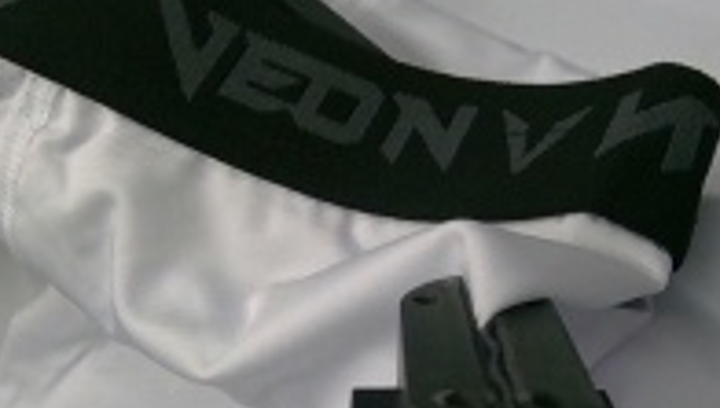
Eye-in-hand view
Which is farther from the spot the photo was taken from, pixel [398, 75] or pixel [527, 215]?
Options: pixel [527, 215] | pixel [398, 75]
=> pixel [398, 75]
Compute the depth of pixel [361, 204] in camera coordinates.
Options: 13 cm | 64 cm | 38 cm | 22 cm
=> 13 cm
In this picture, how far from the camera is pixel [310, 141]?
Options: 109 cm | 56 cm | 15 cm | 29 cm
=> 15 cm
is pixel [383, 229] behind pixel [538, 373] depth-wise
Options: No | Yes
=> Yes
